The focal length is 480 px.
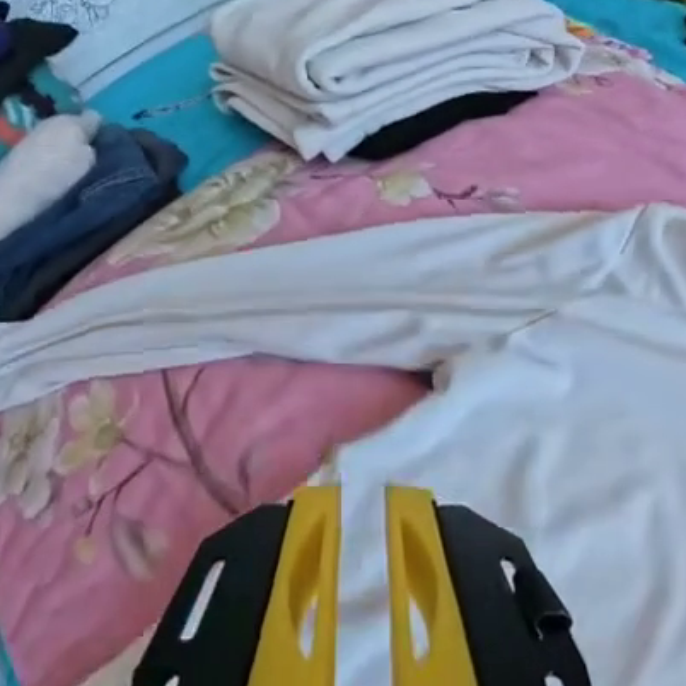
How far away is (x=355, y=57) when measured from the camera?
1.287 ft

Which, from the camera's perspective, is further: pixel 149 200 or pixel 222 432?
pixel 149 200

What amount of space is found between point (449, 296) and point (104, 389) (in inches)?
11.29

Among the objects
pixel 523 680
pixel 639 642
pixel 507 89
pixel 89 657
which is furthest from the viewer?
pixel 507 89

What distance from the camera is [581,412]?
273 mm

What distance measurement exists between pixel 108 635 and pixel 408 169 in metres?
0.466

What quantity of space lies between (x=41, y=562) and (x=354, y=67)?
1.578 feet

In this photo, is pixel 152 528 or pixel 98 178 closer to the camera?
pixel 152 528

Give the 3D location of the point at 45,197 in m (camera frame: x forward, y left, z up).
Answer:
(0.487, 0.326, 0.183)

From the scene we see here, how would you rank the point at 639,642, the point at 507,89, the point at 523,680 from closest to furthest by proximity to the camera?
the point at 523,680 → the point at 639,642 → the point at 507,89

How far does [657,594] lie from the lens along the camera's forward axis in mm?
200

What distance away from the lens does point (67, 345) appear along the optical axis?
43.6 cm

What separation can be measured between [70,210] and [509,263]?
44.9cm

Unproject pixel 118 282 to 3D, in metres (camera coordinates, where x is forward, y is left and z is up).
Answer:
(0.458, 0.219, 0.069)

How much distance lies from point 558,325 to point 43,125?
56.4 centimetres

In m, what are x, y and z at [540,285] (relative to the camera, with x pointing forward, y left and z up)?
(0.335, -0.139, 0.046)

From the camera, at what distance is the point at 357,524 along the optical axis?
25.1 centimetres

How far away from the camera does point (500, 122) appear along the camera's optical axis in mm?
474

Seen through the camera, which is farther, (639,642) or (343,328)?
(343,328)

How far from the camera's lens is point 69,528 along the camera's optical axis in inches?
12.70

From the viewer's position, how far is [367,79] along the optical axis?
16.21 inches

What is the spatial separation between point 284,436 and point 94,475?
0.535 ft

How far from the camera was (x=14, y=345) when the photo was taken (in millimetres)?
460
